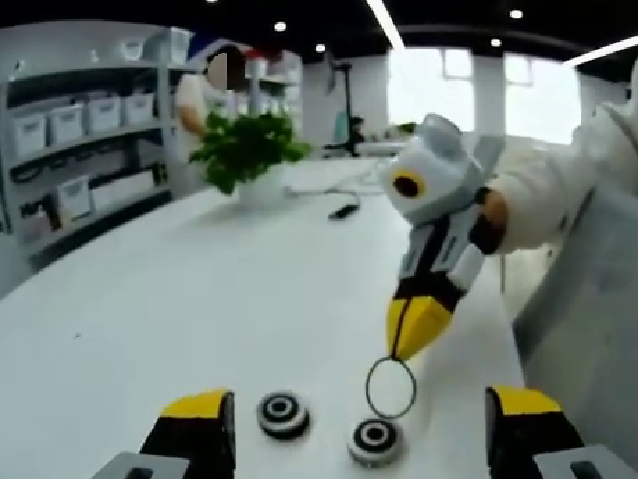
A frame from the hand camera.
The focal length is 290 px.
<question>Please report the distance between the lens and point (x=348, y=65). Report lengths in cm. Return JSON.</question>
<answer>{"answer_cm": 197.8}</answer>
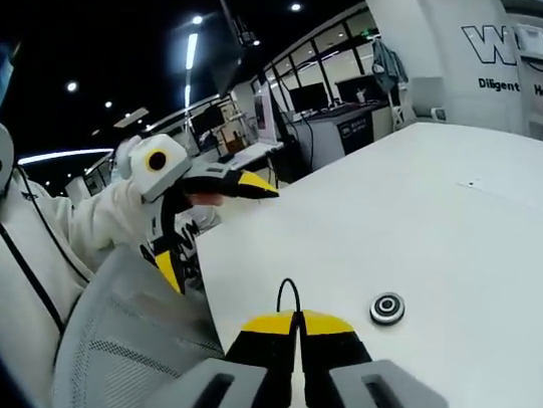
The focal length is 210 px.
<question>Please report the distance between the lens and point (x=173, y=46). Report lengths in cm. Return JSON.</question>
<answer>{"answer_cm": 250.9}</answer>
